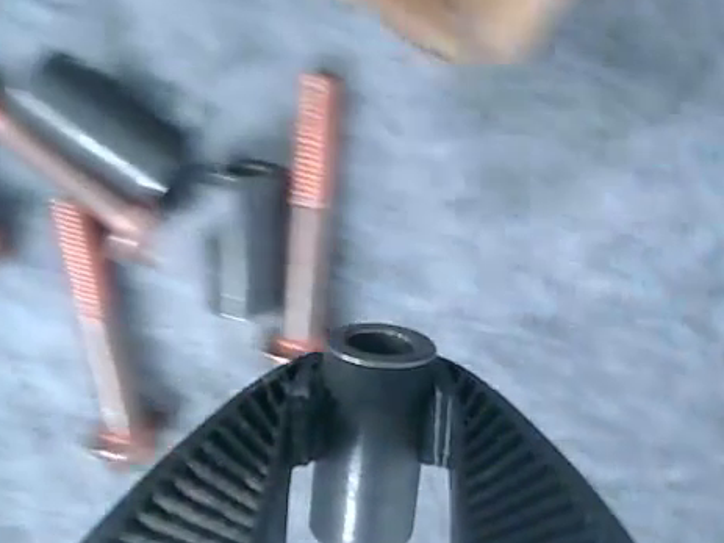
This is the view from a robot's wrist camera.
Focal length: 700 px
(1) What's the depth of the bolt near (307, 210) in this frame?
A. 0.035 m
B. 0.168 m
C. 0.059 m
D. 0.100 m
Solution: B
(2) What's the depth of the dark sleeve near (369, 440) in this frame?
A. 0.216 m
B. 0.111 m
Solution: B
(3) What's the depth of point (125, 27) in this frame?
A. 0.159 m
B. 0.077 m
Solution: A
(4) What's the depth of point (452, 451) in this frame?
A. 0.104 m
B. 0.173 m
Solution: A
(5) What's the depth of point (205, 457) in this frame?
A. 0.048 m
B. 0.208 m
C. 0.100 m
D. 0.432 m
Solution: C
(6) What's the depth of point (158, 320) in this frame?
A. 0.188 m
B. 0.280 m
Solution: A
